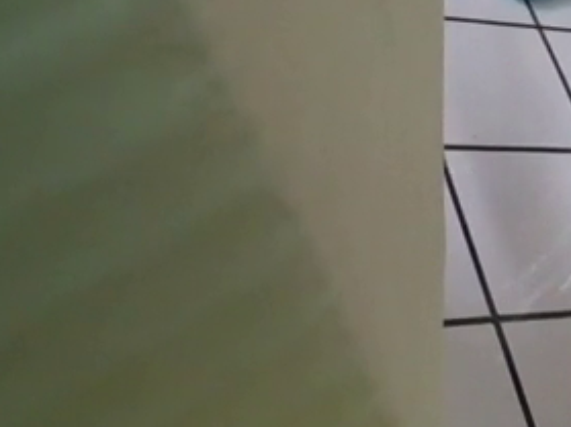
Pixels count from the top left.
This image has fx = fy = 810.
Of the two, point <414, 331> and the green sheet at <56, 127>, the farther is point <414, 331>.
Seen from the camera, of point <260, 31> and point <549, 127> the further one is point <549, 127>.
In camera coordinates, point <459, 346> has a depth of 343 millimetres.
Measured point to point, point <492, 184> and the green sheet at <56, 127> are 374 millimetres apart.
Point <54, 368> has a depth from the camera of 52 millimetres.
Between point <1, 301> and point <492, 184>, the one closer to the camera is point <1, 301>.
